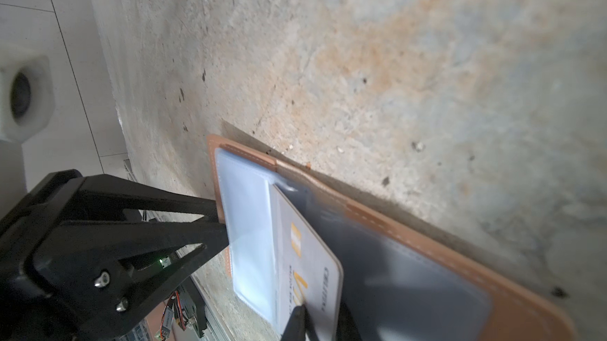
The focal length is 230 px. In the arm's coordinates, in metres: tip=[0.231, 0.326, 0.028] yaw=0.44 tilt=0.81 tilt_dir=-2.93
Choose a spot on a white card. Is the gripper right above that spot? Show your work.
White card: at (309, 268)
Where the gripper would land: (317, 320)
Gap right in the picture ≈ -0.008 m
Gap up in the picture ≈ 0.017 m
Picture right, in the arm's axes = (cos(yaw), sin(yaw)) = (cos(0.44), sin(0.44)) = (0.905, 0.426)
Picture up, in the arm's axes = (-sin(yaw), cos(yaw)) = (-0.426, 0.905)
Move = gap right * picture right + gap up * picture up = -0.008 * (0.905, 0.426) + 0.017 * (-0.426, 0.905) = (-0.014, 0.012) m
New position = tip + move = (0.231, 0.326) + (-0.014, 0.012) = (0.217, 0.338) m
Distance to move = sqrt((-0.014)^2 + 0.012^2) = 0.018 m
Lined up (within 0.02 m)? 0.018 < 0.02, so yes
